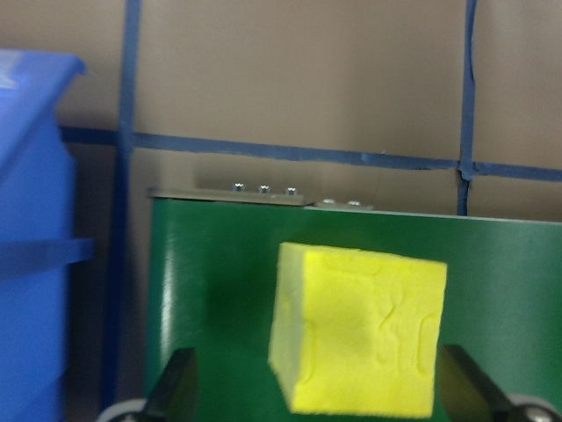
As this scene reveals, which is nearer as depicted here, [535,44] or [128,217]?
[128,217]

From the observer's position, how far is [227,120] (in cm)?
32.0

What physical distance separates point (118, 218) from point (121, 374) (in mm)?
113

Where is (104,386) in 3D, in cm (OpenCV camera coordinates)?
(-12.8, 12.4, 28.8)

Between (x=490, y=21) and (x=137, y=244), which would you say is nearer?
(x=137, y=244)

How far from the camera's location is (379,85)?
0.330 meters

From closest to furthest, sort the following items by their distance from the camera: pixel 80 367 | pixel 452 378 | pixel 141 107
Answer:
1. pixel 452 378
2. pixel 80 367
3. pixel 141 107

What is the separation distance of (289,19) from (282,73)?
0.044 meters

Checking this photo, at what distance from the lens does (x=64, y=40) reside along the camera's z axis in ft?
1.022

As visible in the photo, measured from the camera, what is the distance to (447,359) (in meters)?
0.135

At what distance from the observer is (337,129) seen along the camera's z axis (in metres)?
0.326

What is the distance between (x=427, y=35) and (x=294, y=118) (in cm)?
13.0

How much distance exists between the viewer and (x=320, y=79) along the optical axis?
0.326 metres

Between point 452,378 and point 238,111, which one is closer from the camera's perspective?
point 452,378

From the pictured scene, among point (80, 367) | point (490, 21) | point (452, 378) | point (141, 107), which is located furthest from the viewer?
point (490, 21)

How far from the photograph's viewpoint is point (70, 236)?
286 mm

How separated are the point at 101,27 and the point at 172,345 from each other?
248 mm

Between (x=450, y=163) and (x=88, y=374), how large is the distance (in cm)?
31.7

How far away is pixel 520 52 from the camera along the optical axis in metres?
0.336

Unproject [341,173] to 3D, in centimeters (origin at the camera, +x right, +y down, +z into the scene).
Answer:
(4.5, -3.0, 32.4)

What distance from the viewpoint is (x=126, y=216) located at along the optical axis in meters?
0.302

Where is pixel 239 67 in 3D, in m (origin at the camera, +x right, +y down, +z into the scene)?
(-0.036, -0.114, 0.322)

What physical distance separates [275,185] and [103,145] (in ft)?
0.435
